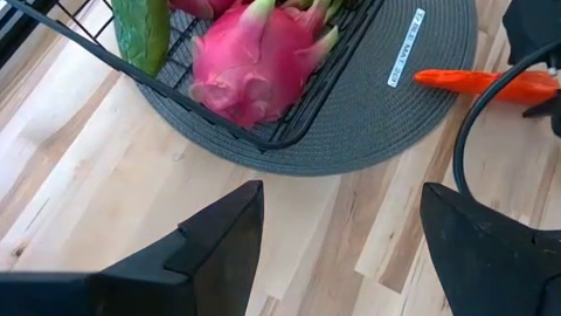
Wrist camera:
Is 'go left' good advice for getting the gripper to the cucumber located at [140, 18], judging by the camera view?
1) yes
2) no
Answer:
1) yes
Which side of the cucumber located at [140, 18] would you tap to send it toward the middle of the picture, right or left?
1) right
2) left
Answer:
2) left
